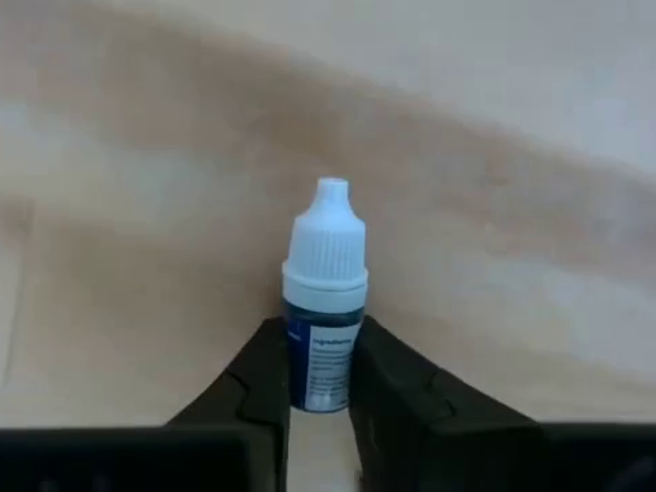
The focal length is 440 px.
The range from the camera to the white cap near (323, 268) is 3.5 in.
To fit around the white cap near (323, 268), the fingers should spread 0.6 in.
